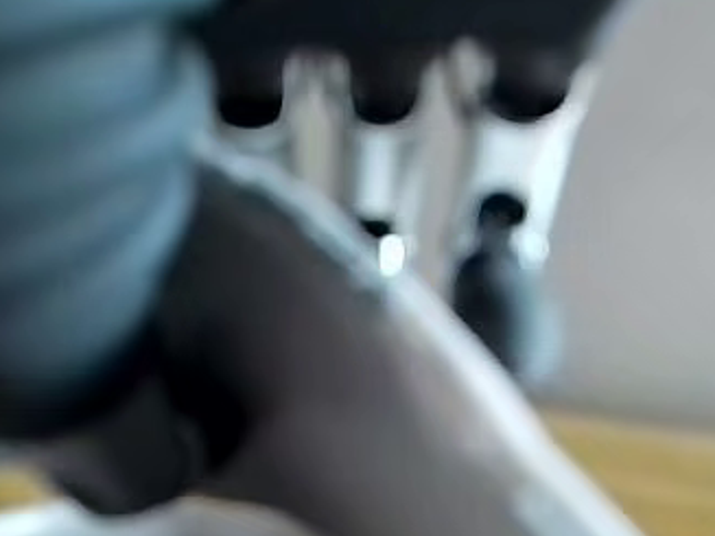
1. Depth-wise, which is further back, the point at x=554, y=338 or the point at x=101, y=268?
point at x=554, y=338
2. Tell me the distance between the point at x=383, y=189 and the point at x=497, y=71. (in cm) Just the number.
3.4
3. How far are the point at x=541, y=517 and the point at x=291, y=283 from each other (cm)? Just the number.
4.3
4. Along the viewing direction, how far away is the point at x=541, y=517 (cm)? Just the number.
7.3
